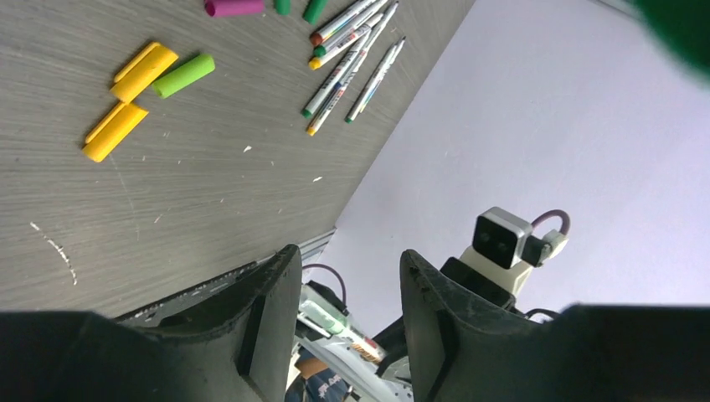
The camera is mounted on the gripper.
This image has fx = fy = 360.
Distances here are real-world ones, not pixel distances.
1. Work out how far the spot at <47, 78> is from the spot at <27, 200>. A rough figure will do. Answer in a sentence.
In the real scene, the spot at <47, 78> and the spot at <27, 200> are separated by 7 centimetres, point to point.
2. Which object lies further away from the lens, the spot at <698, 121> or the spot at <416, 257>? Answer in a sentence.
Of the spot at <698, 121> and the spot at <416, 257>, the camera is farther from the spot at <698, 121>.
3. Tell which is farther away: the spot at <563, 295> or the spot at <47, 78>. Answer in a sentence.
When the spot at <563, 295> and the spot at <47, 78> are compared by camera distance, the farther is the spot at <563, 295>.
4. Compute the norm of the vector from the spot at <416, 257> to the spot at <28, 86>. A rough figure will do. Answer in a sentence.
A string stretched from the spot at <416, 257> to the spot at <28, 86> would measure 20 centimetres.
